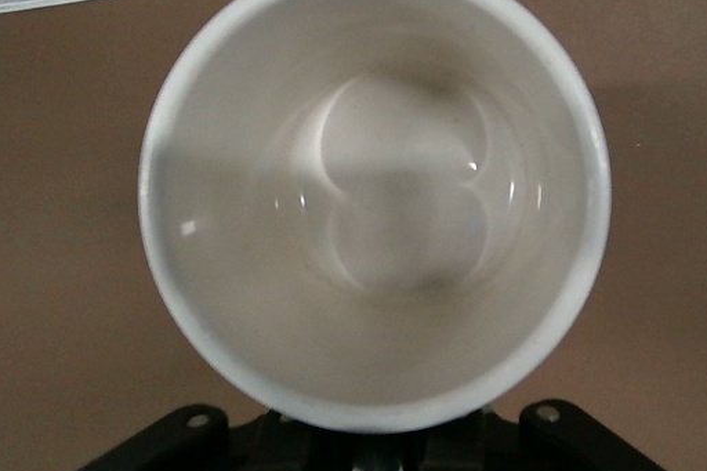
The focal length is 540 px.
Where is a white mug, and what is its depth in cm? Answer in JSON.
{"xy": [377, 185], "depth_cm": 19.9}
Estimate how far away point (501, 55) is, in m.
0.131
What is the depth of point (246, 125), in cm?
14.9
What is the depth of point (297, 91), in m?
0.168
